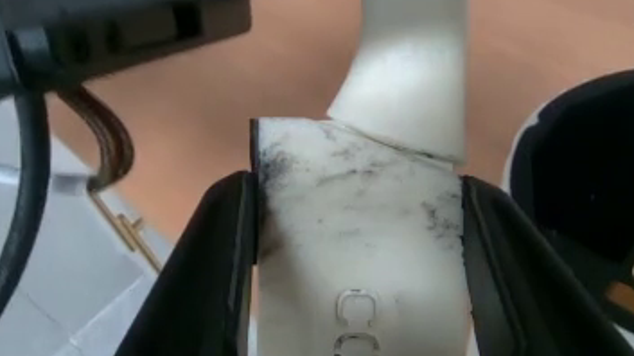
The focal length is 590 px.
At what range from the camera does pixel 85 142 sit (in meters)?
0.581

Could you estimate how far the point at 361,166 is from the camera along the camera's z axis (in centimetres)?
13.2

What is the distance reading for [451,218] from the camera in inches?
5.13

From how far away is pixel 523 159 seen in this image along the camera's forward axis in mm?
241

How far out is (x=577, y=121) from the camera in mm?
255
